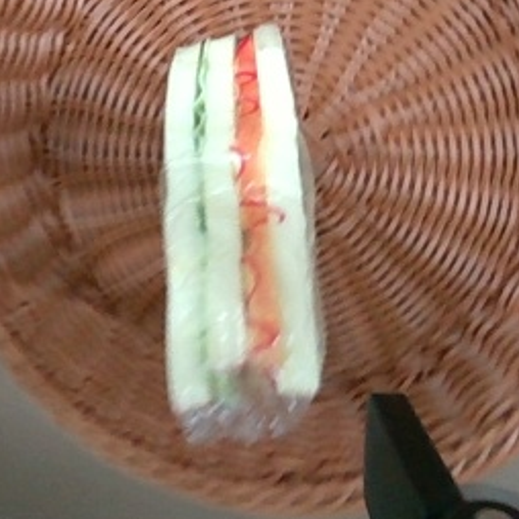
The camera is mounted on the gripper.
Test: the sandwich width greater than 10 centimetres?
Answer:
nope
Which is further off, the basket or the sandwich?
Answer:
the basket
